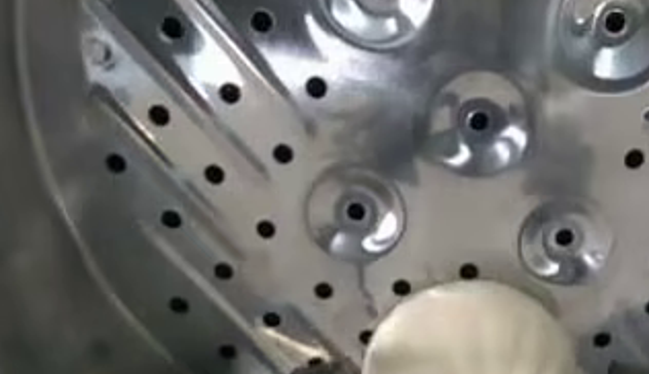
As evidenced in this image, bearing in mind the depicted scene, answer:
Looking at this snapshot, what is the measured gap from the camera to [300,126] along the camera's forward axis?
8.77 inches

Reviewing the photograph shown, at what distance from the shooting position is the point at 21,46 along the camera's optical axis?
0.22 meters

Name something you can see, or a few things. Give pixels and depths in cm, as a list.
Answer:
- baozi (469, 362): 22.1 cm

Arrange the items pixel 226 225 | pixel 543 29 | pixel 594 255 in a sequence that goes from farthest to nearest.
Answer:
1. pixel 226 225
2. pixel 594 255
3. pixel 543 29

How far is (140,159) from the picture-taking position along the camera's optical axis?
0.771 feet

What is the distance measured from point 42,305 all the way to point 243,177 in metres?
0.07

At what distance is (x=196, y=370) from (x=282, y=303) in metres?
0.04

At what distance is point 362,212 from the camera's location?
23.1 centimetres

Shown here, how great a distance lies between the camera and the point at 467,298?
0.709 ft

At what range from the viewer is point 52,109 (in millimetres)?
231

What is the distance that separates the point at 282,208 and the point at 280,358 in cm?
6.2

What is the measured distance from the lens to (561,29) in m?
0.20

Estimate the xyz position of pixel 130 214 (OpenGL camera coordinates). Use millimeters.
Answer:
(-64, -10, -243)

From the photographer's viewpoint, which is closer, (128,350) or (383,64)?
(383,64)

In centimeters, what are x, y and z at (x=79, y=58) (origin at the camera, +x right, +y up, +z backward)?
(-7.3, 3.9, -22.5)

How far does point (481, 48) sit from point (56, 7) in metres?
0.13

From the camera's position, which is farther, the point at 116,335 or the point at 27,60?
the point at 116,335

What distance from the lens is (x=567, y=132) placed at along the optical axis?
20.8 centimetres
